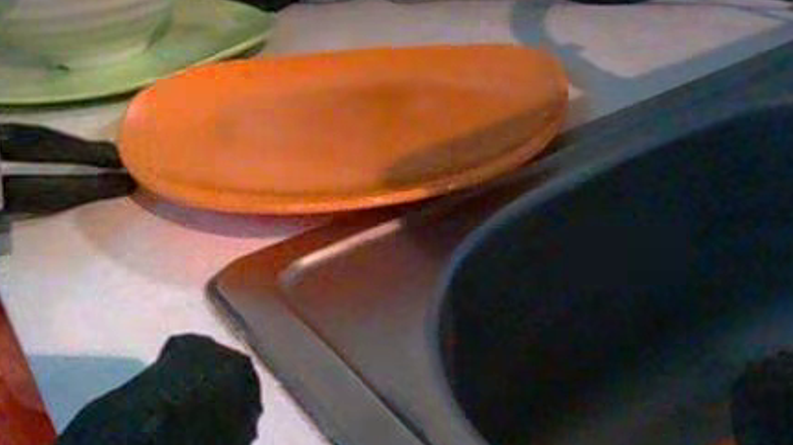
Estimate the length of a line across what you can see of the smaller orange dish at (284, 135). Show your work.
Real size ≈ 22.0 cm
Edges: (120, 150), (565, 111)
Size in the image = √((565 − 120)² + (150 − 111)²) = 447 px
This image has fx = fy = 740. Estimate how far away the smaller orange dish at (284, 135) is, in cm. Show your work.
Depth = focal length × real size / size in the image = 740 × 22.0 / 447 = 36.4 cm
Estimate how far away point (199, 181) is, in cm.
34.4
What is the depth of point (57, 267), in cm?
31.7
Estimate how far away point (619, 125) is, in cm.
38.8
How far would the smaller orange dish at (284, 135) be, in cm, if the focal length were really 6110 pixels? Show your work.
Depth = focal length × real size / size in the image = 6110 × 22.0 / 447 = 300.7 cm
